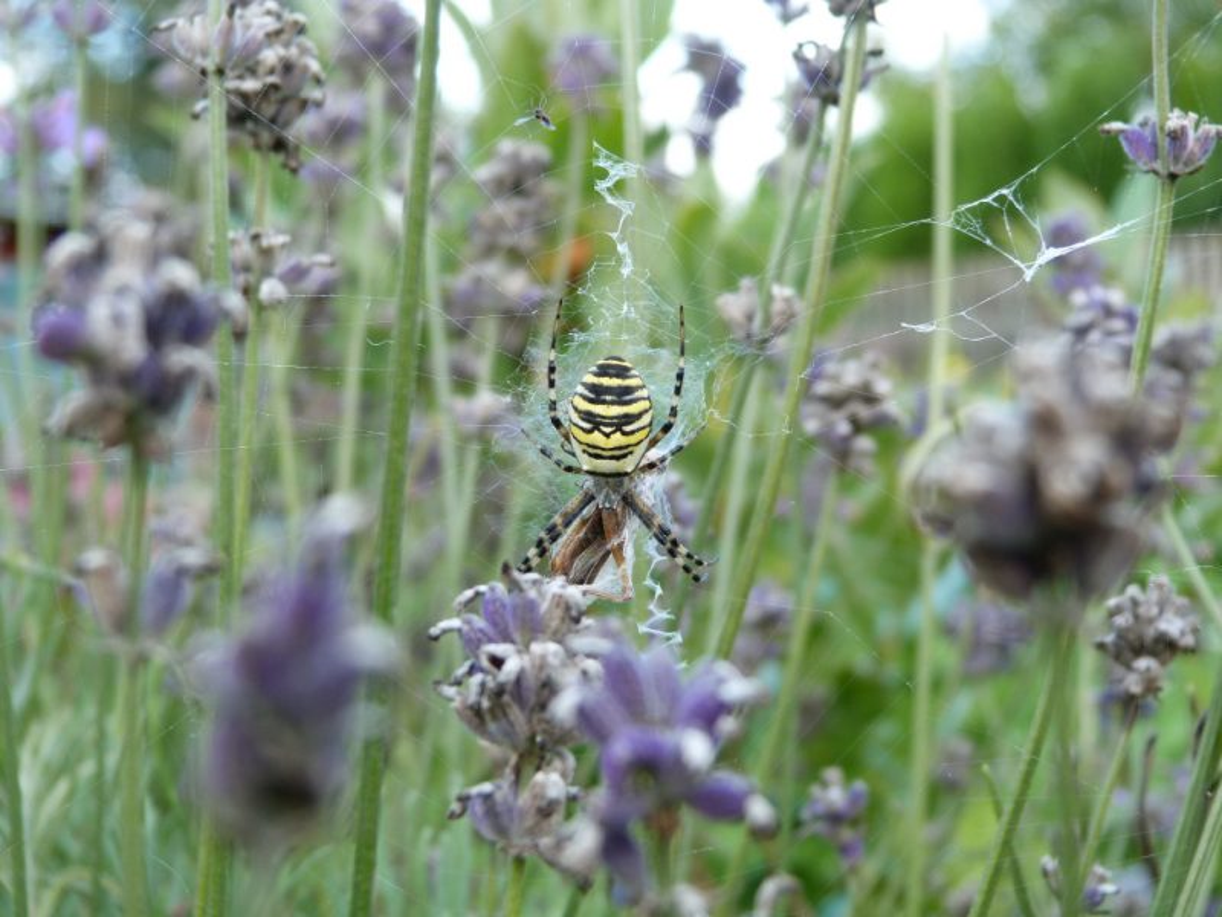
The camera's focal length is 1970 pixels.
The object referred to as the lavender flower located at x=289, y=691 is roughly 27 millimetres long.
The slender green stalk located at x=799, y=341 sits 231 millimetres from the camera.
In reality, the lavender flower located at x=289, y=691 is 12 millimetres wide.
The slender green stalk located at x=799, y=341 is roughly 2 millimetres across.
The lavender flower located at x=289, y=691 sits 146 millimetres from the camera.
